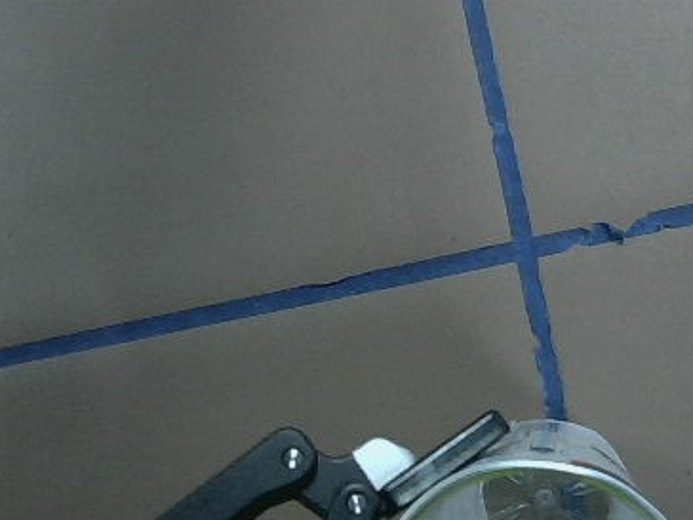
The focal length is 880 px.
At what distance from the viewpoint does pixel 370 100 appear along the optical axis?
446mm

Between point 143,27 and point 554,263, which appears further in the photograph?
point 143,27

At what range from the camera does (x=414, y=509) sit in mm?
210

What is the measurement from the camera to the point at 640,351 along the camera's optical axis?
390mm

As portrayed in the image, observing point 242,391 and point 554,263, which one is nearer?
point 554,263

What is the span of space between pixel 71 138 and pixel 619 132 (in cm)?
28.5

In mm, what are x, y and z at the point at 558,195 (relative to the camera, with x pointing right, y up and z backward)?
(101, 31, -412)

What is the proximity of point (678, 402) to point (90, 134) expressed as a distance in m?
0.328

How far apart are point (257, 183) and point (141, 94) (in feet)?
0.273

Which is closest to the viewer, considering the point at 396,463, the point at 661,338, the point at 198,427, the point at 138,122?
the point at 396,463

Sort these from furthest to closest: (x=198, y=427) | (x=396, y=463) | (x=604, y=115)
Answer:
(x=198, y=427) → (x=604, y=115) → (x=396, y=463)

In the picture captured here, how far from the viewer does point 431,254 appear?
424mm

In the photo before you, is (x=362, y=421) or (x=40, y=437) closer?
(x=362, y=421)

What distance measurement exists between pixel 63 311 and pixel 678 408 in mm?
310

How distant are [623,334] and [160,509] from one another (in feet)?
0.786

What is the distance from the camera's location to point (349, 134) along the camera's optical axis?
44.6 centimetres

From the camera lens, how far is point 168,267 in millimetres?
460

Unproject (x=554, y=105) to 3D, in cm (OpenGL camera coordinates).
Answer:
(10.0, 7.4, -42.1)

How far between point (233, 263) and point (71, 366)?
0.100 m

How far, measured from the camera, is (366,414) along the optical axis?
0.419 m

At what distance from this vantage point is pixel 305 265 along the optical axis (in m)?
0.440

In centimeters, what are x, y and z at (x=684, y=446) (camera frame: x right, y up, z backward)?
(15.0, -8.3, -37.7)

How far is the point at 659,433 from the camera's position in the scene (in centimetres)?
38.1
